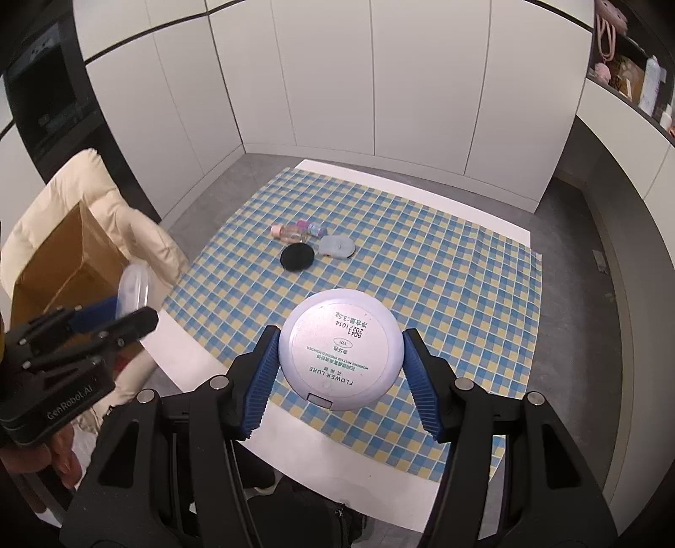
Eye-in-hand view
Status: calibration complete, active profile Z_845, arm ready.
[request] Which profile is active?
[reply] Profile Z_845
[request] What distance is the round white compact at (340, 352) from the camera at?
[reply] 107 millimeters
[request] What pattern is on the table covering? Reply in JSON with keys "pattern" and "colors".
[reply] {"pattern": "checkered", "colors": ["blue", "yellow"]}
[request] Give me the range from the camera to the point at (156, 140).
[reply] 974 millimeters
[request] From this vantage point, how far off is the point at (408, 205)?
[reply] 512 millimeters
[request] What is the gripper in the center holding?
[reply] A round white compact
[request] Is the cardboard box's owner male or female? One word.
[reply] Unknown
